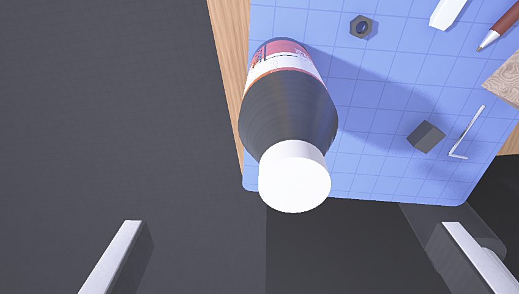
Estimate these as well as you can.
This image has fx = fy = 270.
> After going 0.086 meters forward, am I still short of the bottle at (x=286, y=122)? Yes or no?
no
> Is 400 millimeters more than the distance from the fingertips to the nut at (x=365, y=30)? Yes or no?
yes
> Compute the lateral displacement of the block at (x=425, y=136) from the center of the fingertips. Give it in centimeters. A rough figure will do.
15 centimeters right
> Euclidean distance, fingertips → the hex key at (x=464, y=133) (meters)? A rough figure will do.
0.28 meters
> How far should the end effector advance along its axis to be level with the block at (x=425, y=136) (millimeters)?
170 millimeters
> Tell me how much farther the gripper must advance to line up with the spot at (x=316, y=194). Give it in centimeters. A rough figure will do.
2 centimeters
